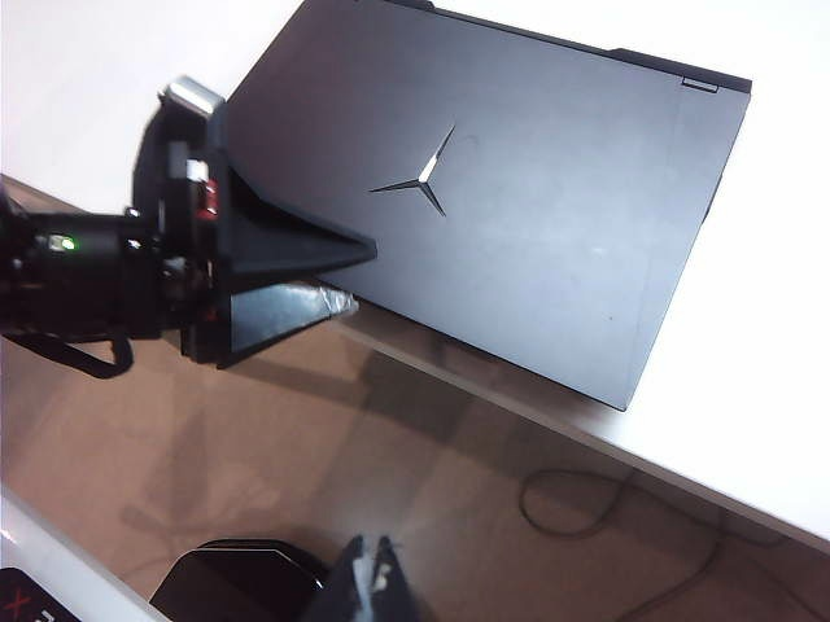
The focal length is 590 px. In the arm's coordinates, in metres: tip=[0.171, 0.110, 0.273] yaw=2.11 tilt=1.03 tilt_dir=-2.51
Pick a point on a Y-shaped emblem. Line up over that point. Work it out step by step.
Y-shaped emblem: at (423, 183)
Where the gripper would land: (512, 604)
Error right in the image ~ -0.031 m
Error up in the image ~ 0.255 m
Image right, in the arm's axes = (cos(yaw), sin(yaw)) = (cos(2.11), sin(2.11)) = (-0.513, 0.858)
Image up, in the arm's axes = (-sin(yaw), cos(yaw)) = (-0.858, -0.513)
Move = error right * image right + error up * image up = -0.031 * (-0.513, 0.858) + 0.255 * (-0.858, -0.513) = (-0.203, -0.157) m
New position = tip + move = (0.171, 0.110) + (-0.203, -0.157) = (-0.032, -0.047) m
Length of the move = sqrt((-0.203)**2 + (-0.157)**2) = 0.257 m
Lined up already (within 0.02 m)? 0.257 >= 0.02, so no
